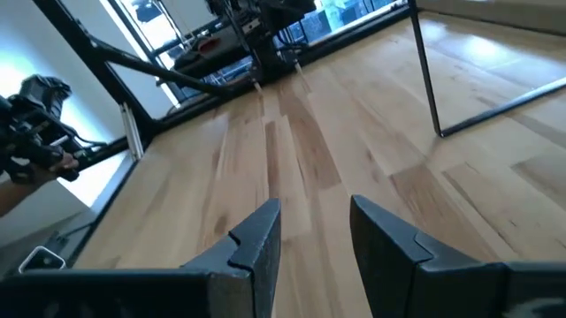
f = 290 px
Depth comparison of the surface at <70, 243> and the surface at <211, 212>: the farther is the surface at <70, 243>.
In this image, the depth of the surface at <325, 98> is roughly 50 cm.
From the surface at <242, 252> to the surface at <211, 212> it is 33 cm.
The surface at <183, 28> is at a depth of 310 cm.
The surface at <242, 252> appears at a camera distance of 6 cm.
